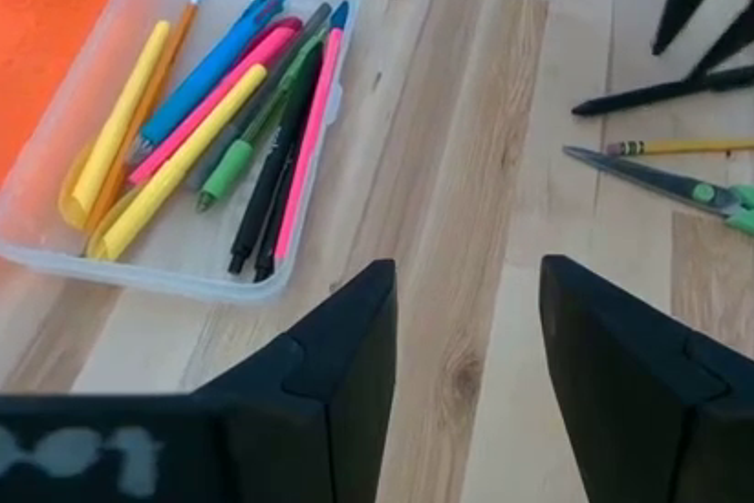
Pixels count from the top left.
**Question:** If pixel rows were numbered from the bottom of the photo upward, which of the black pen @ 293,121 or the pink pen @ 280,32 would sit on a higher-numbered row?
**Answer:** the pink pen

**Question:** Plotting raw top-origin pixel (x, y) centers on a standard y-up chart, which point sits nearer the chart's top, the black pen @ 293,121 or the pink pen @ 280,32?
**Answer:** the black pen

